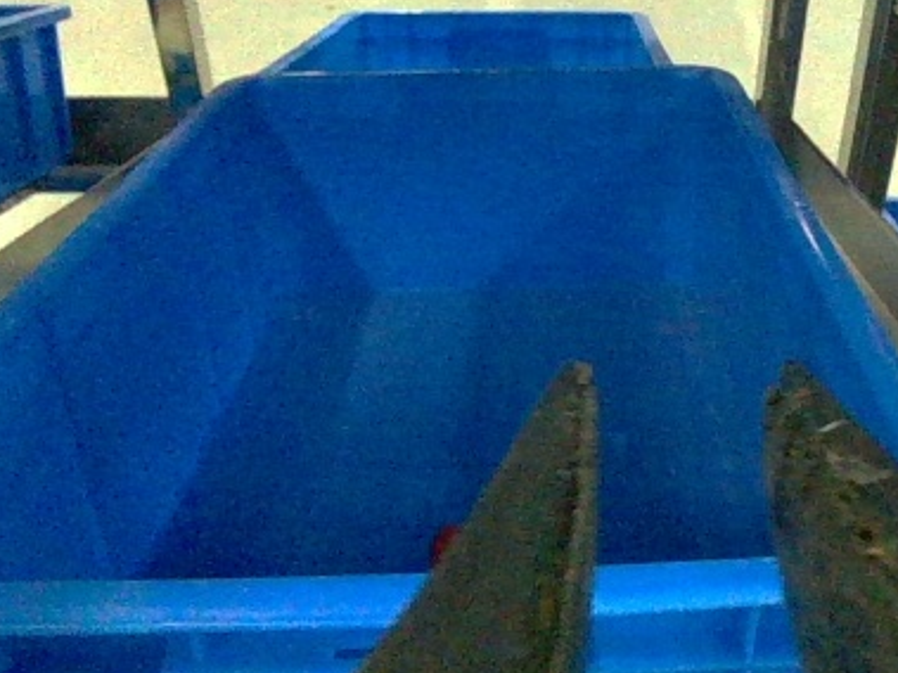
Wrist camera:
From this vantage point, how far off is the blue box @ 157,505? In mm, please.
Approximately 455 mm
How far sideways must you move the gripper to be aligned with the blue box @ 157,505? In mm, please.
219 mm left
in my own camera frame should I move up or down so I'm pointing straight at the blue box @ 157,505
Down
